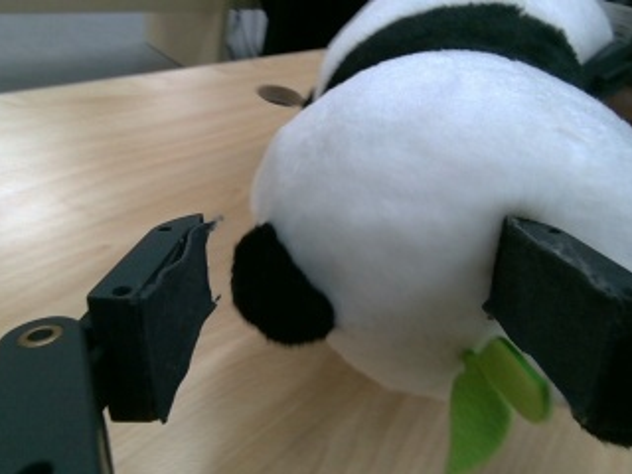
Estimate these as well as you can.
Operator: please estimate depth for the black ear
In cm, please. Return JSON.
Robot: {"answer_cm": 13.8}
Operator: Work out how far the spot at (x=512, y=200) is from the camera's viewpoint. In cm, please. Return JSON.
Robot: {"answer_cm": 11.3}
